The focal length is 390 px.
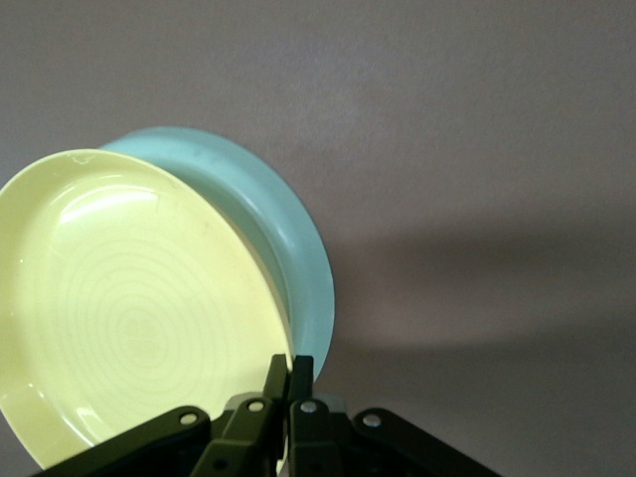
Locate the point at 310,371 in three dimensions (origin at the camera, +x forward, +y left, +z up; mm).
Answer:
(143, 4, -49)

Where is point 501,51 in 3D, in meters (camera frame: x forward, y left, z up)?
(0.158, -0.075, 0.078)

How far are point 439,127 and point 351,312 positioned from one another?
0.317 feet

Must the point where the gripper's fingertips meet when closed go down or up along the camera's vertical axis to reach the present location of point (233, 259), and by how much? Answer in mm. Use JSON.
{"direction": "up", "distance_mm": 51}

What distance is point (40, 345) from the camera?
0.698ft

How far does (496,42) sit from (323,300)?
13.8 cm

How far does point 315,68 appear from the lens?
0.179m

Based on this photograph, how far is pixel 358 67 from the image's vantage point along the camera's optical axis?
17.4 centimetres

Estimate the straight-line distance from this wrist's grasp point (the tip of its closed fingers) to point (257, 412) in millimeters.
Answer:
50

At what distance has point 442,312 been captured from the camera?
18.1cm

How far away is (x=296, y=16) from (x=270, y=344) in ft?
0.497

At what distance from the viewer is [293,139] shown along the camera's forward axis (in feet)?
0.614

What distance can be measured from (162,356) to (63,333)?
6.3 cm

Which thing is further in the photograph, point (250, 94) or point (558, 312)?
point (250, 94)

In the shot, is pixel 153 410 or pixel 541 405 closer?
pixel 541 405

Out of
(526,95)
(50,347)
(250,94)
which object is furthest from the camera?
(50,347)

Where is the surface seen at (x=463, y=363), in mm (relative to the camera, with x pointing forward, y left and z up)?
(183, -68, -59)

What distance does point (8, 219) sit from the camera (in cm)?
18.7

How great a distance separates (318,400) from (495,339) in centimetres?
9.9

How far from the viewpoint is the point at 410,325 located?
0.611ft

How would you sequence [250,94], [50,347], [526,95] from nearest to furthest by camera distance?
[526,95], [250,94], [50,347]

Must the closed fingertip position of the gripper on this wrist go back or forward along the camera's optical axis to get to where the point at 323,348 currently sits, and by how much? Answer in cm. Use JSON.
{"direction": "forward", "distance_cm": 3.2}

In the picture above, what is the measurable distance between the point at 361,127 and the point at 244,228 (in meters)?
0.071

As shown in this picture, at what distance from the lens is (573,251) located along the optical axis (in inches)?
6.41

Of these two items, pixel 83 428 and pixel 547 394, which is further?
pixel 83 428

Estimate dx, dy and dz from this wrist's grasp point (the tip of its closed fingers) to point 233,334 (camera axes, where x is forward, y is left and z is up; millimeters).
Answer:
(15, 30, 16)

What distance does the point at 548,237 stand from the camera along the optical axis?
165 millimetres
